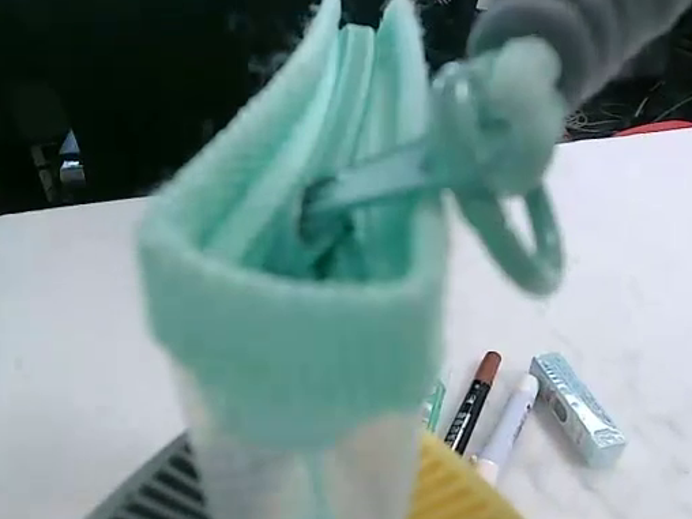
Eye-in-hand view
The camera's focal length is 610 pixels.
Which is nearer to the camera, would you say: point 60,85 or the white pen @ 508,427?

white pen @ 508,427

Which is nearer to the camera, would you say: the mint box @ 575,406 or point 8,162?

mint box @ 575,406

Which is nearer to the camera, would you say: point 183,493 or the brown pen @ 470,403?

point 183,493

